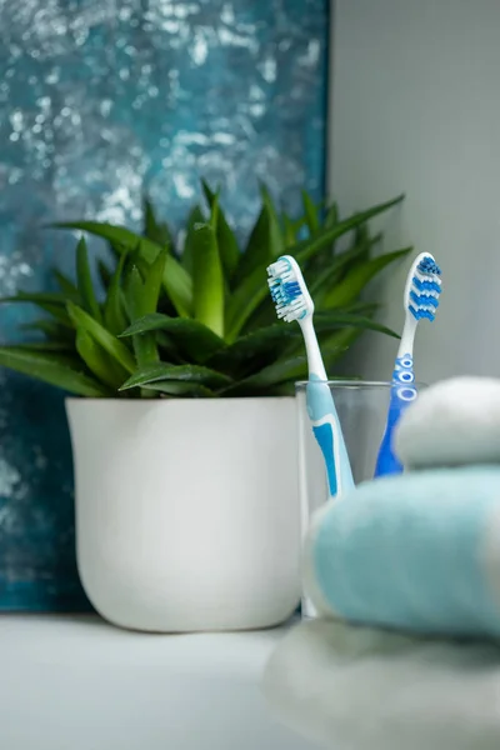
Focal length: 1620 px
the toothbrush head near (289, 289) depth (centimeters) = 81.6
the white ceramic pot near (186, 510) width (centimeters) = 14.0
the clear glass cup overall length (centimeters) = 12.0
the toothbrush head near (289, 289) estimated length (centimeters) = 3.2
width of the blue toothbrush handle near (329, 436) in scene (centimeters) = 1.3
nearer of the green leaf near (301, 254) and the blue toothbrush handle near (329, 436) = blue toothbrush handle
